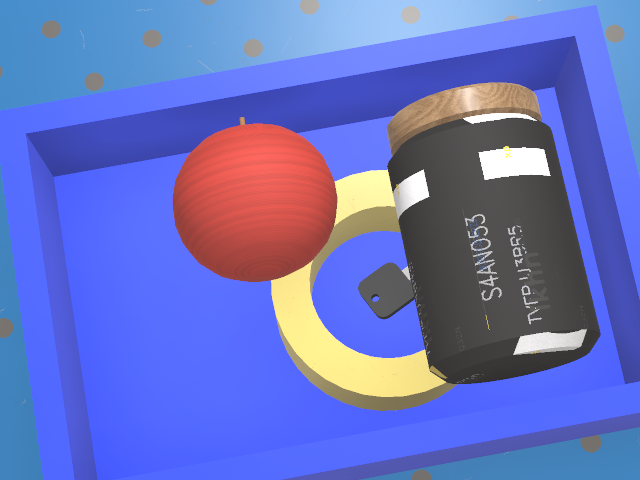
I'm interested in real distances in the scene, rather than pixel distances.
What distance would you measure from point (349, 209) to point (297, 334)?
2.66 inches

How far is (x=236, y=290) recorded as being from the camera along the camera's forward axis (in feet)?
2.512

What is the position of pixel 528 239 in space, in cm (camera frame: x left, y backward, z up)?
(-9.1, -64.0, 0.0)

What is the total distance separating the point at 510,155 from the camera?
2.133ft

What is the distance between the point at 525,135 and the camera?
0.657 m

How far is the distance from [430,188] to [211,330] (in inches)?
6.49

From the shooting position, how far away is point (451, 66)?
732mm

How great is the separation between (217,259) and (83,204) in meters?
0.138

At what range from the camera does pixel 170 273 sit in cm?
76.8

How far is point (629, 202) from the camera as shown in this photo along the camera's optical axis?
70.0 centimetres

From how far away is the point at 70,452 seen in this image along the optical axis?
674mm

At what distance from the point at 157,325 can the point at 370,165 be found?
0.461 feet

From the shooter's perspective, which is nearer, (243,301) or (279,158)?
(279,158)

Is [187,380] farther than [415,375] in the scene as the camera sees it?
Yes

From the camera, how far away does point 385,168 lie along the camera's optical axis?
2.563 ft

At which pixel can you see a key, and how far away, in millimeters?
[387,289], 715 millimeters

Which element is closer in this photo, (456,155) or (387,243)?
(456,155)

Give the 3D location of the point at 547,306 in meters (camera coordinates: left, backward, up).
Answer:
(-0.098, -0.632, -0.029)
